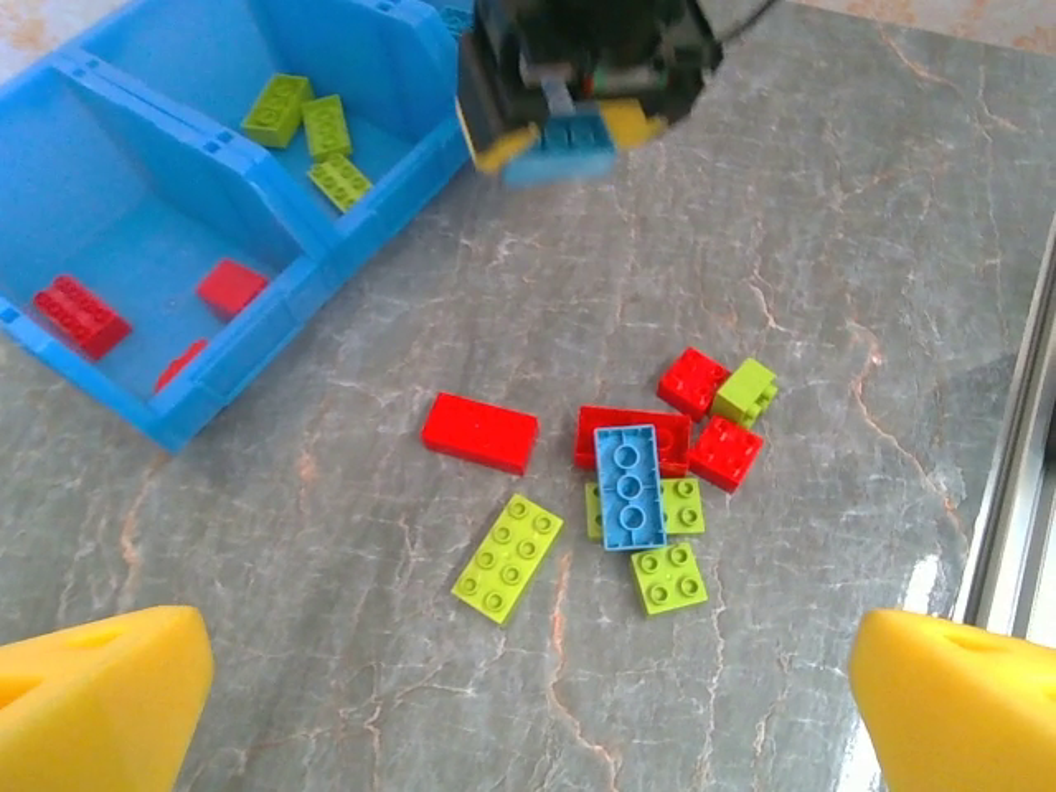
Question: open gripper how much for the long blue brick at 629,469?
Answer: 0.032 m

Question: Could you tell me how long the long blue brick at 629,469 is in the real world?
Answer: 0.065 m

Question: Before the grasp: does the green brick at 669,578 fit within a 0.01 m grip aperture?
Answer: nope

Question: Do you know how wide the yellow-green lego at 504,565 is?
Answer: 0.032 m

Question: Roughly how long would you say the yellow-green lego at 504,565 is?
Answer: 0.062 m

